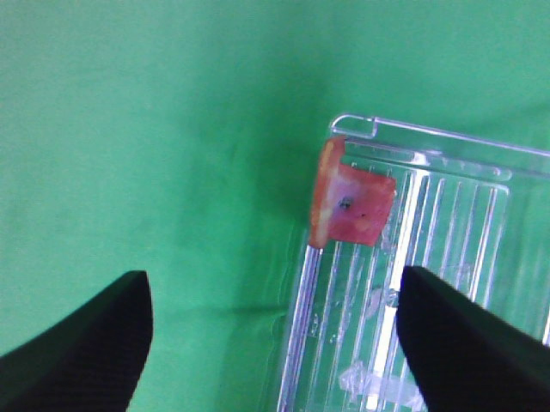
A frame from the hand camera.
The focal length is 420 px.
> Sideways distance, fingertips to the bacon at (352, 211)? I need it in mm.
47 to the right
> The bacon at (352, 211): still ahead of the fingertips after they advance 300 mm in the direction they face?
No.
